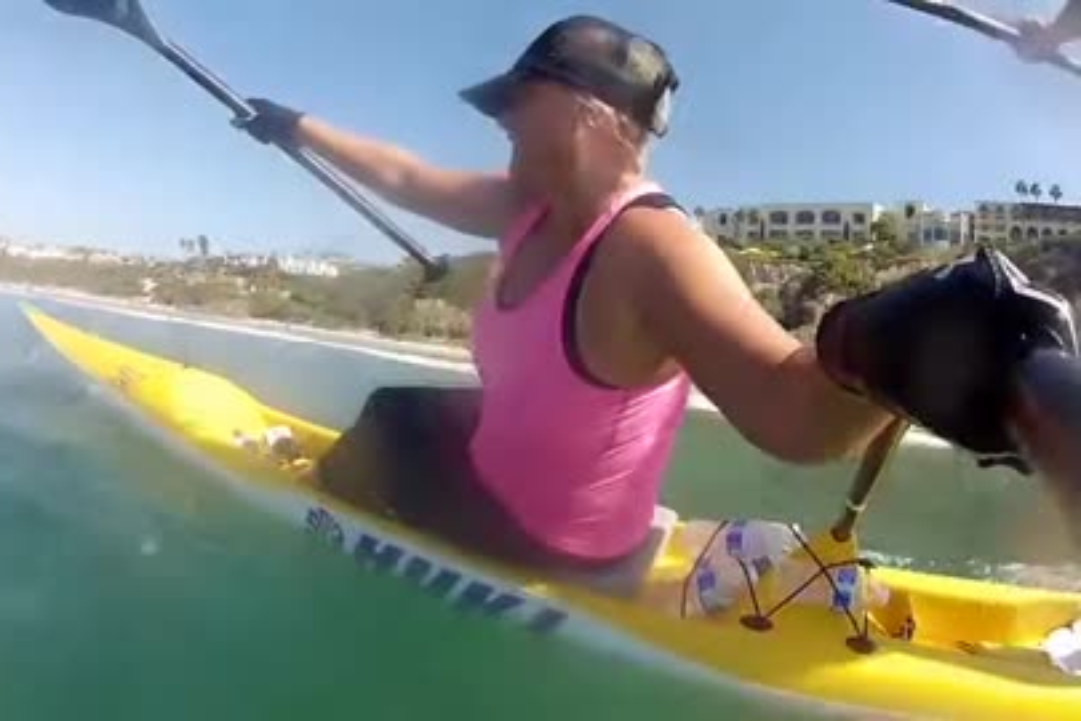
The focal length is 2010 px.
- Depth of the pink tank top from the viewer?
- 2.70 meters.
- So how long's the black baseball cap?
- 0.27 meters.
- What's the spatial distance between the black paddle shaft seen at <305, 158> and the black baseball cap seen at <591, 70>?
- 1.44 meters.
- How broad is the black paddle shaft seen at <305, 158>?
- 0.03 meters.
